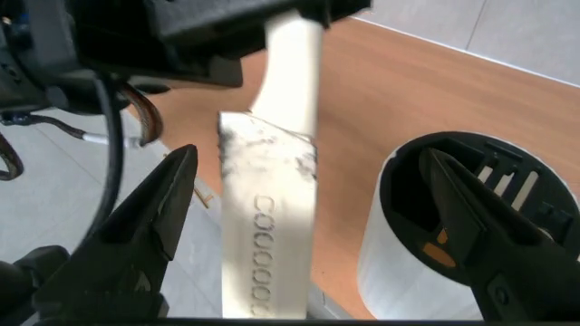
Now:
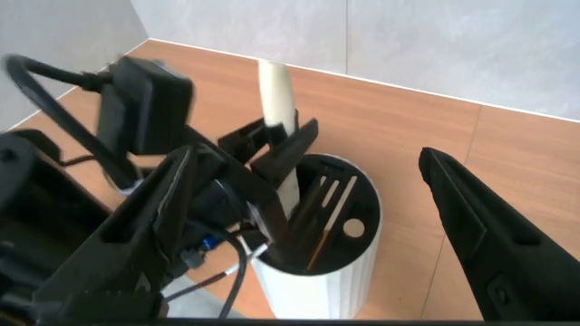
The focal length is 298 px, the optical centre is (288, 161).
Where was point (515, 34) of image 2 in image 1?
out of view
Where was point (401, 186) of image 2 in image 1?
hidden
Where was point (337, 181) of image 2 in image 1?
[511, 173]
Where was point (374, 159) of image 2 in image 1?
hidden
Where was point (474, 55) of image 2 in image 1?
out of view
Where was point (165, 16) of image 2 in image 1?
out of view
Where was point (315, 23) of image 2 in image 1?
out of view
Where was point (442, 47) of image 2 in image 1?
out of view
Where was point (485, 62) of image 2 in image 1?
out of view
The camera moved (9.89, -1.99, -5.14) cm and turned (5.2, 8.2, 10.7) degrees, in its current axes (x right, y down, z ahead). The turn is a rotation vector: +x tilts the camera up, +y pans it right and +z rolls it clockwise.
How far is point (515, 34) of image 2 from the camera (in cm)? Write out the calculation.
In image 1: out of view, so can't triangulate
Estimated depth ≈ 52.4 cm
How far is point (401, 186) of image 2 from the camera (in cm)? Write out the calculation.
In image 1: hidden, so can't triangulate
Estimated depth ≈ 54.0 cm
